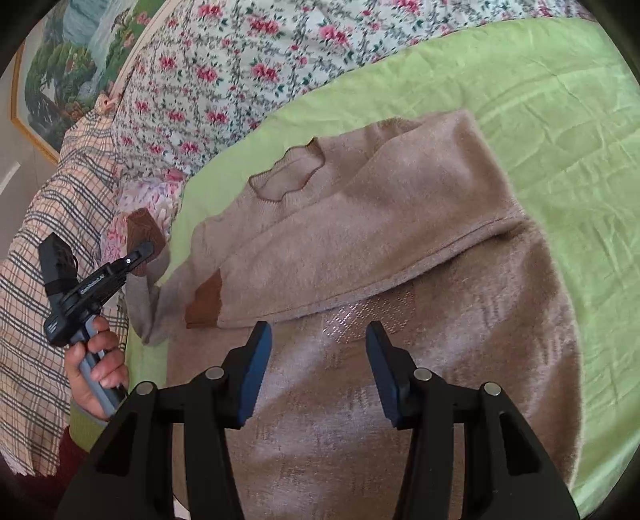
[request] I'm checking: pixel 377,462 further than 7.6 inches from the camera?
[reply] Nope
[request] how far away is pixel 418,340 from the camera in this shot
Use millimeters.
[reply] Looks like 144 millimeters.
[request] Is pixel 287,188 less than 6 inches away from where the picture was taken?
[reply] Nope
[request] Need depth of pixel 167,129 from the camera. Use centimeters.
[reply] Approximately 42.8 centimeters.
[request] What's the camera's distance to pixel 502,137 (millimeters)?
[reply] About 161 millimeters from the camera.
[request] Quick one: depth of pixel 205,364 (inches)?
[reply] 10.2 inches from the camera.
